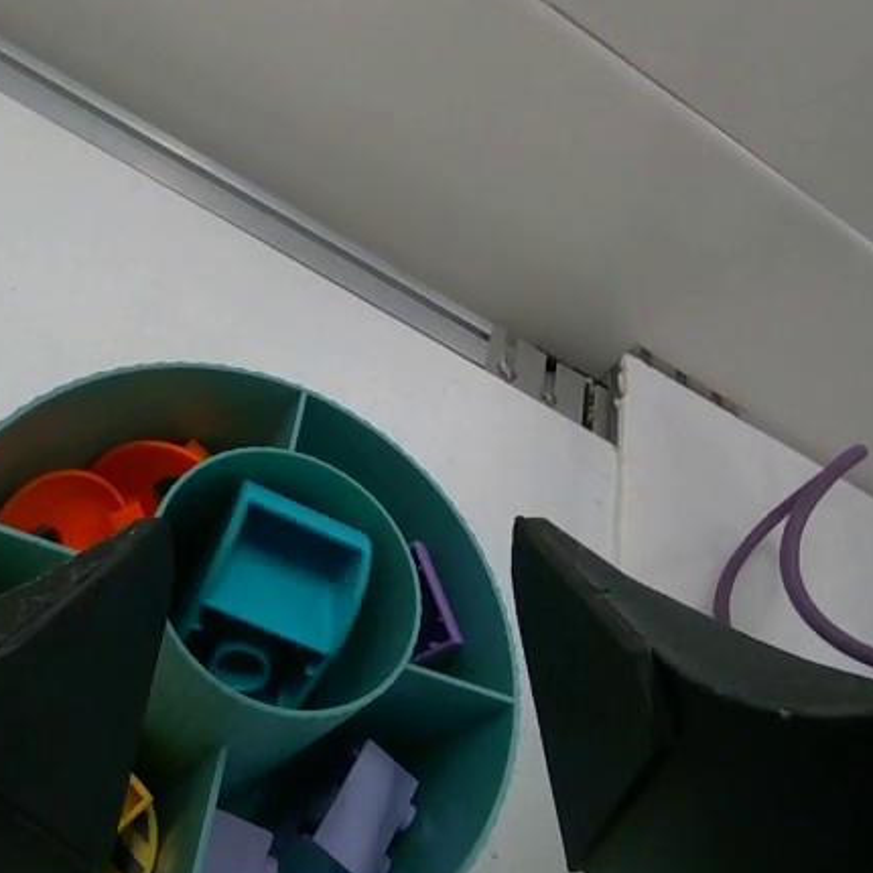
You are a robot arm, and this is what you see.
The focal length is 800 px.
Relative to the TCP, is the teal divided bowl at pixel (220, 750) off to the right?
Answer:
nope
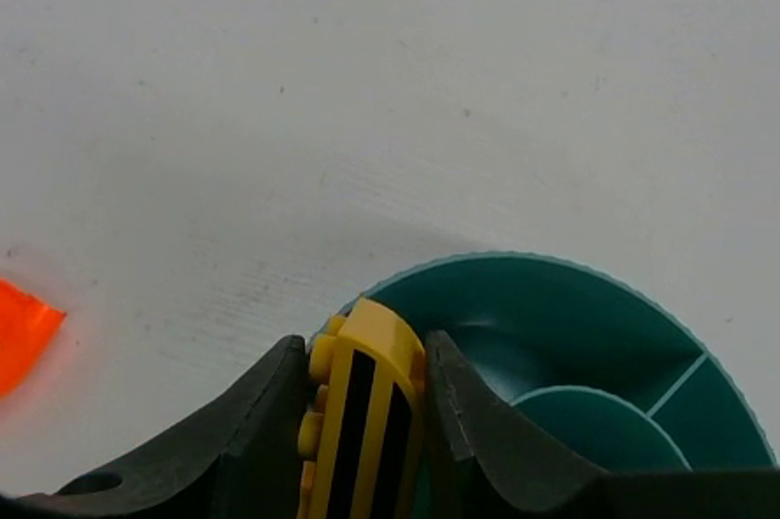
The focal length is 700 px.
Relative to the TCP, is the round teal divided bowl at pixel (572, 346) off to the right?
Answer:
yep
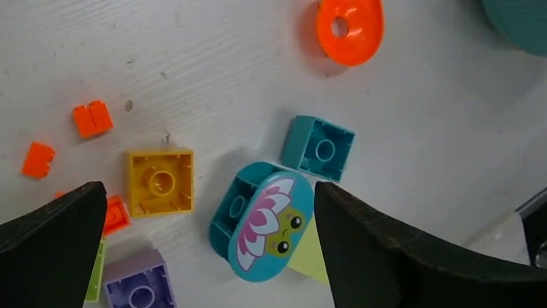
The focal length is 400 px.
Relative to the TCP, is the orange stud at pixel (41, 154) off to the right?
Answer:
nope
